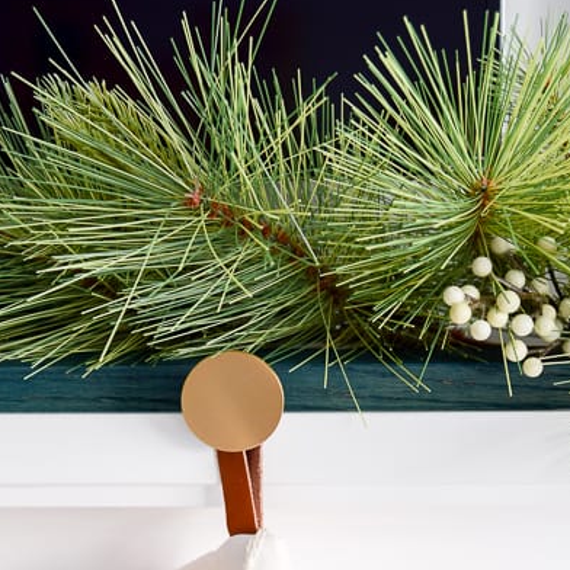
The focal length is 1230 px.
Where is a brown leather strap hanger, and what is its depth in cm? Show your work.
Pixel: (234, 426)
Edge pixels: (227, 352), (246, 532)
Size in pixels = √((246 − 227)² + (532 − 352)²) = 181 px
True size ≈ 8.9 cm
Depth = focal length × true size ÷ size in pixels = 1230 × 8.9 ÷ 181 = 60.5 cm
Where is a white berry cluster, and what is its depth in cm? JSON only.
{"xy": [527, 308], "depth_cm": 60.2}
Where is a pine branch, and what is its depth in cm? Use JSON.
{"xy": [483, 166], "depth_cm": 57.8}
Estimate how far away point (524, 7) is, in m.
0.703
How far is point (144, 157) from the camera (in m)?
0.612
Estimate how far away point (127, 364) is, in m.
0.636
